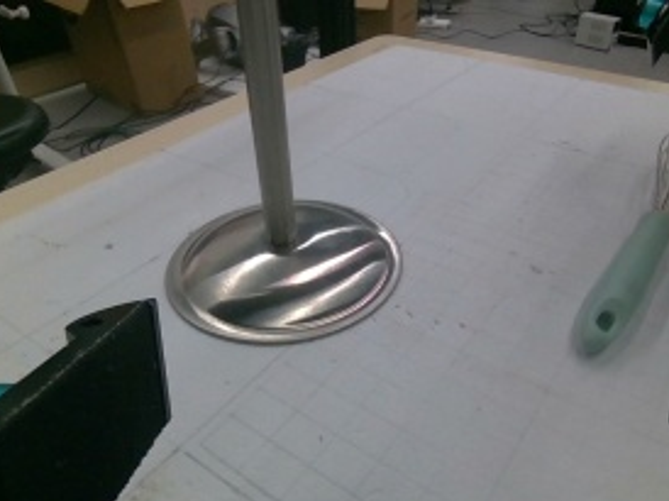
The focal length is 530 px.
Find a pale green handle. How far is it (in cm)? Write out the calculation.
Position in the image: (616, 294)
Edge pixels: (607, 272), (642, 294)
Apparent size = √((642 - 607)² + (294 - 272)²) = 41 px
Actual size ≈ 2.2 cm
Distance = focal length · actual size / apparent size = 530 · 2.2 / 41 = 28.4 cm
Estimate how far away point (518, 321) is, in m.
0.30
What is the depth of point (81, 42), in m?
2.13
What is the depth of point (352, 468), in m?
0.23
